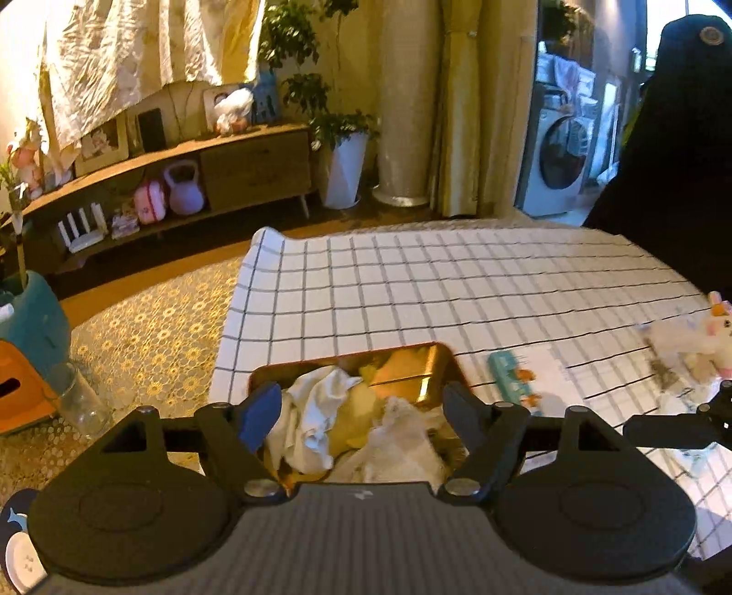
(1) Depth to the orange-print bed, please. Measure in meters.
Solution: I'd need a view that shows the orange-print bed, and this one doesn't.
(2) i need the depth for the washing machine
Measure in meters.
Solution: The range from the camera to the washing machine is 1.70 metres.
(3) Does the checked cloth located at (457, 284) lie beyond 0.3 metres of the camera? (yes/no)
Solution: Yes
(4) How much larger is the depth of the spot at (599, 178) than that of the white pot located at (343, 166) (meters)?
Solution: The distance from the camera to the spot at (599, 178) minus the distance to the white pot located at (343, 166) comes out to 0.31 metres.
